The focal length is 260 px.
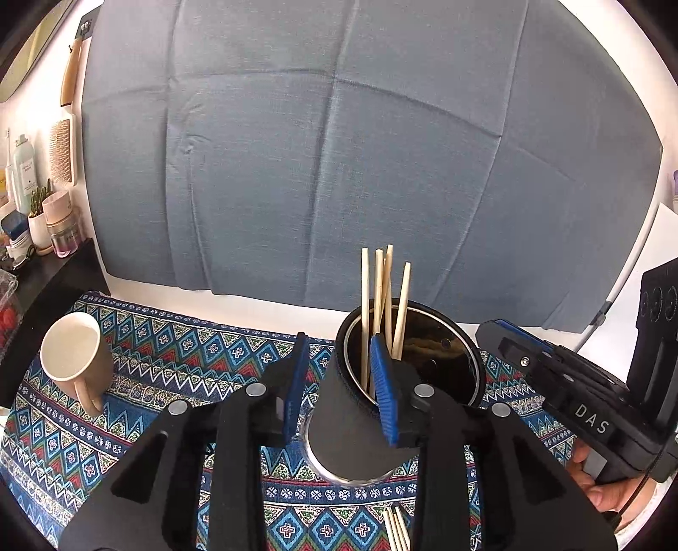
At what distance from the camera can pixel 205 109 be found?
0.713 feet

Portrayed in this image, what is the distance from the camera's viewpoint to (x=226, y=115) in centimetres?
22.4

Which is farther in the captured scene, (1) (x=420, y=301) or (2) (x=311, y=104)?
(1) (x=420, y=301)

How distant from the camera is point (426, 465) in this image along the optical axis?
2.00 inches

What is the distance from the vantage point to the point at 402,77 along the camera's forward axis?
20.6 cm

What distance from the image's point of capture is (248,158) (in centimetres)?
25.5

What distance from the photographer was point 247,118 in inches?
9.01

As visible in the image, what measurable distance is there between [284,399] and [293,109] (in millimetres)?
260

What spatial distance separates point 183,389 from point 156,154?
11.16 inches

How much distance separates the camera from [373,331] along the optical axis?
17.8cm

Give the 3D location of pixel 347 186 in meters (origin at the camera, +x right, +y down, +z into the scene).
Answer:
(0.011, -0.099, 0.280)

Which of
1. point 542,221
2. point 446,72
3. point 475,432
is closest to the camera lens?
point 475,432

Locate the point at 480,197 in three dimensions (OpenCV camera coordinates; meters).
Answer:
(0.181, -0.099, 0.285)

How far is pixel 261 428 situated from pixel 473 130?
324mm

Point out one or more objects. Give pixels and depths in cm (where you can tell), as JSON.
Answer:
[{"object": "beige mug", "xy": [76, 365]}, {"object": "grey-blue padded panel", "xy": [339, 148], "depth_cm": 25.3}, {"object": "dark shelf", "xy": [55, 271]}, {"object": "black metal-lined holder", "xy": [348, 428], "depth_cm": 14.3}]

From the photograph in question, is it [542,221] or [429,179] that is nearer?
[429,179]

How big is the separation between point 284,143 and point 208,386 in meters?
0.28

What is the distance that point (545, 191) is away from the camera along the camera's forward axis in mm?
273
